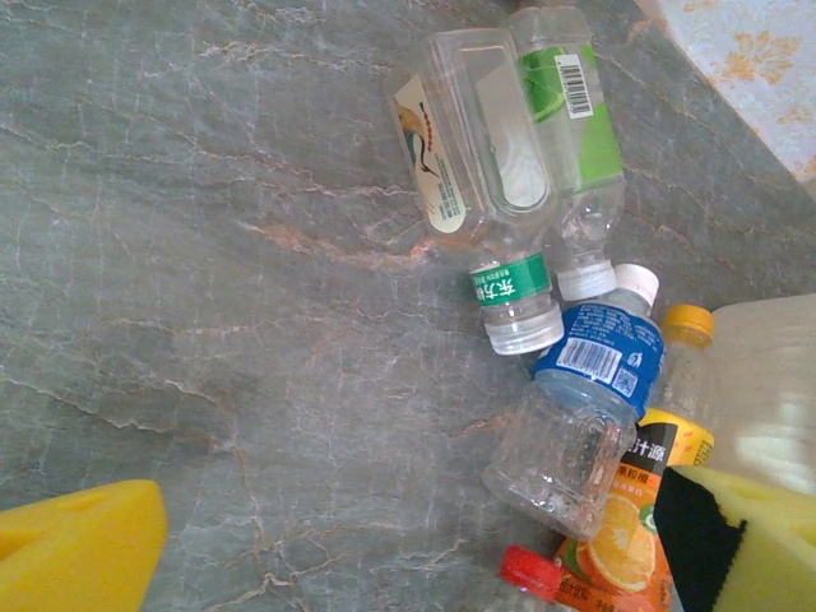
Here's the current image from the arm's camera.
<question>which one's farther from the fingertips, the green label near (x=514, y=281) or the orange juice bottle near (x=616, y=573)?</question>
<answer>the orange juice bottle</answer>
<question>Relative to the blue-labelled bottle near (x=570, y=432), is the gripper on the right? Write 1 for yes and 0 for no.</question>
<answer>0</answer>
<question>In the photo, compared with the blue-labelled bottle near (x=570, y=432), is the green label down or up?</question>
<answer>up</answer>
